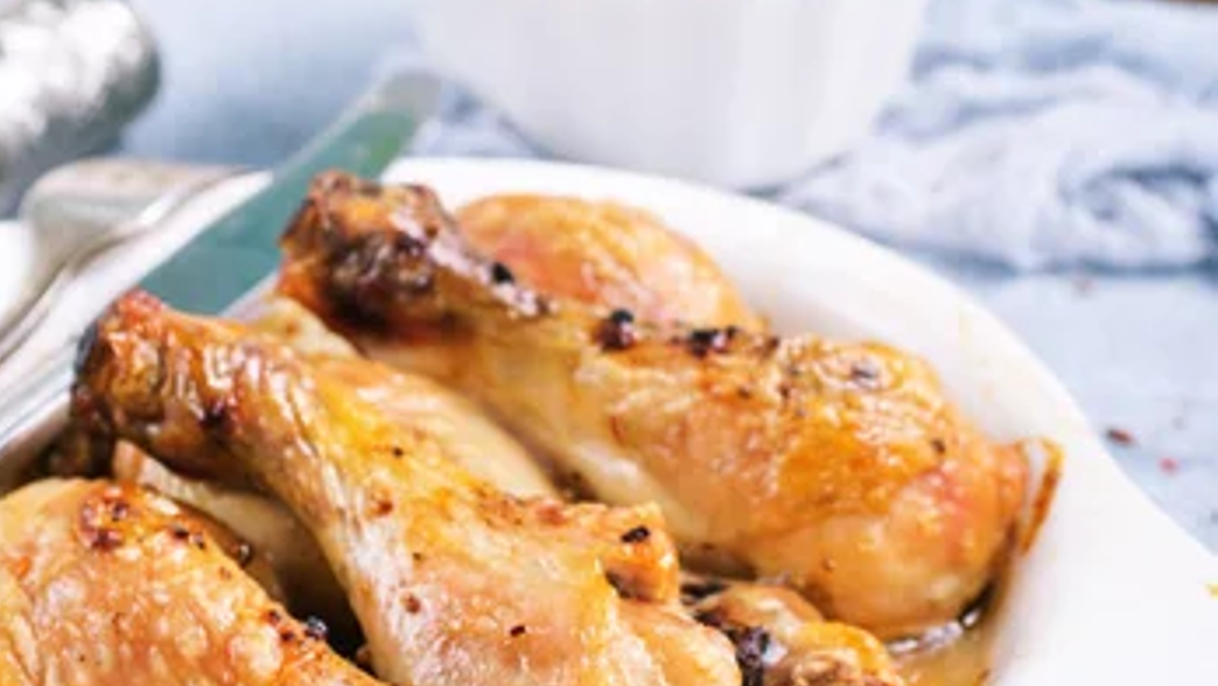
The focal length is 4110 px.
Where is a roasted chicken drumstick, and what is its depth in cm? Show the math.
Pixel: (684, 414)
Endpoints: (292, 239), (999, 554)
Size in the image = √((999 - 292)² + (554 - 239)²) = 774 px
True size ≈ 12.1 cm
Depth = focal length · true size / size in the image = 4110 · 12.1 / 774 = 64.3 cm
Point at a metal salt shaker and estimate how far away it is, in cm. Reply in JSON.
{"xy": [5, 99], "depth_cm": 80.3}
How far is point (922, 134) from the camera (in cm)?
83.4
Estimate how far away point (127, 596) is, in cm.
60.5
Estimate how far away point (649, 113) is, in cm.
78.6
